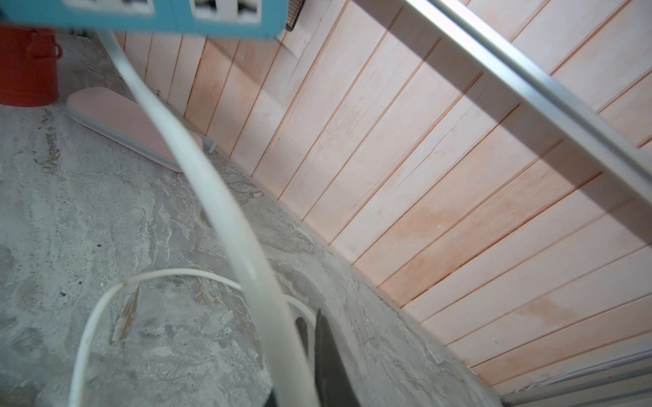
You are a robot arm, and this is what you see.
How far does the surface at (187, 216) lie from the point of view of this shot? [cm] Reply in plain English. The depth of the surface at (187, 216) is 33.4 centimetres.
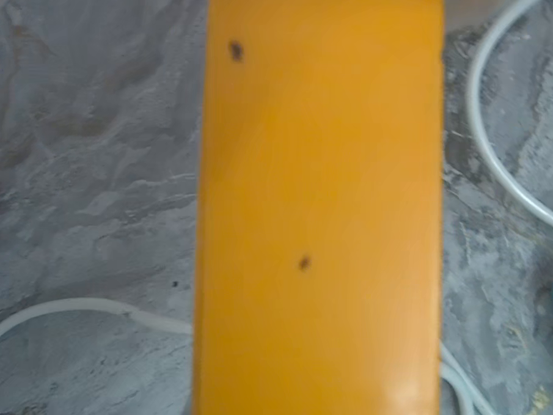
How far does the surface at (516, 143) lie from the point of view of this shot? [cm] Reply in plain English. The depth of the surface at (516, 143) is 23.6 centimetres.
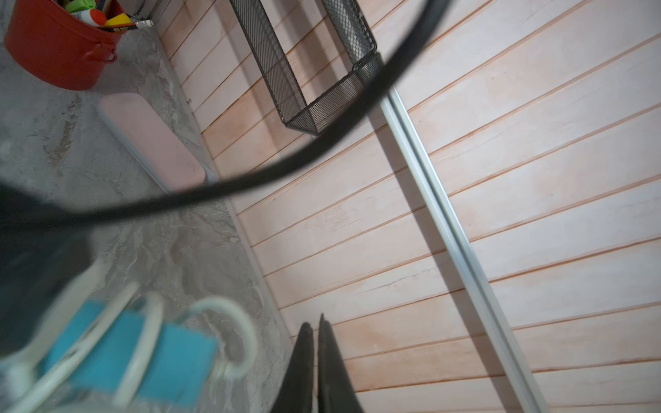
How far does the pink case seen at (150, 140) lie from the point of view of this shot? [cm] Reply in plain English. The depth of the pink case seen at (150, 140) is 36.6 centimetres.
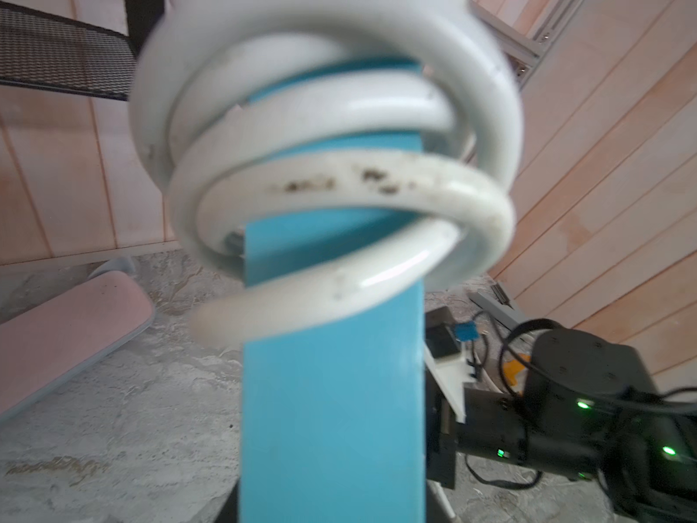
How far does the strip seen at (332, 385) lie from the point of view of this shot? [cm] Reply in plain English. The depth of the strip seen at (332, 385) is 5.7 centimetres.
